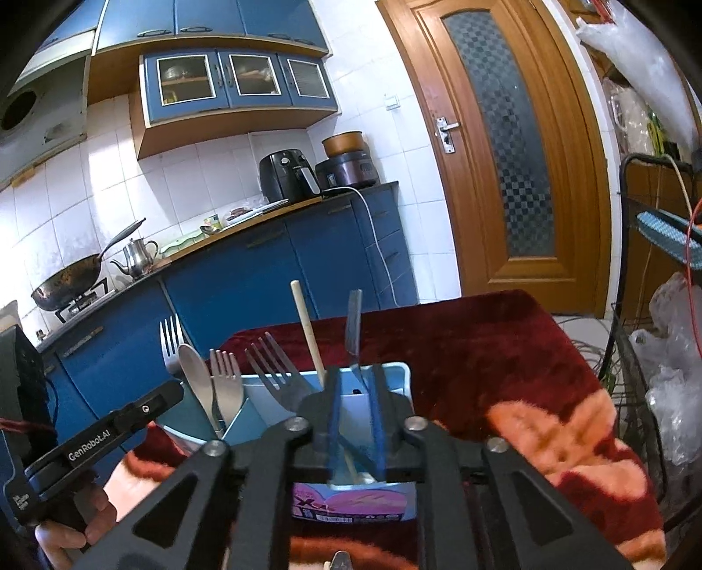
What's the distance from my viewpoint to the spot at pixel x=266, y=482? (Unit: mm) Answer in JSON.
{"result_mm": 50}
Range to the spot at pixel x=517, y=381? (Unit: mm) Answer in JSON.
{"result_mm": 223}
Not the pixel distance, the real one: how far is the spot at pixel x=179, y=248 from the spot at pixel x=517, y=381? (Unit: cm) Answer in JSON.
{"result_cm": 118.7}
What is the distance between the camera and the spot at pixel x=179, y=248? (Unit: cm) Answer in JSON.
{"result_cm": 94.5}
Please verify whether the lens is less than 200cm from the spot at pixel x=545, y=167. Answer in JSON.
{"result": true}
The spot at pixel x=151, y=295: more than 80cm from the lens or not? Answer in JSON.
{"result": false}
